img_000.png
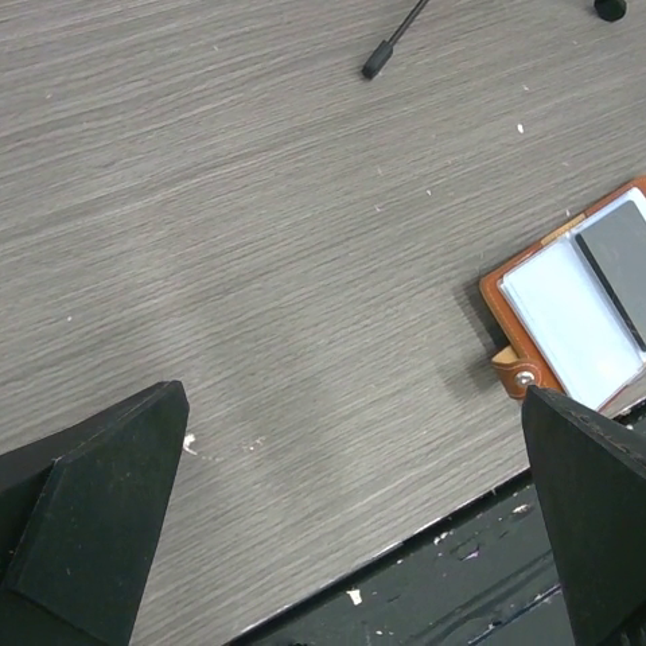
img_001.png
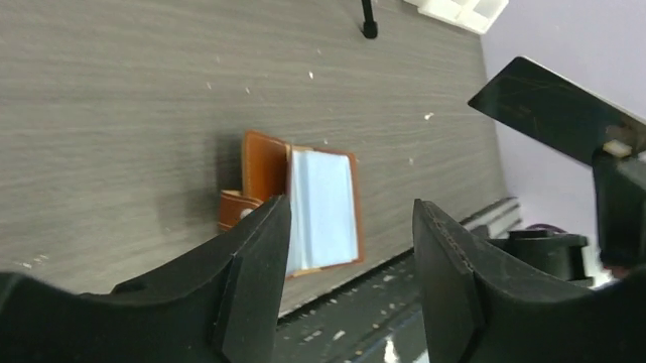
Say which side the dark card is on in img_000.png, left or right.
right
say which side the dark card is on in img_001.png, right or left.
right
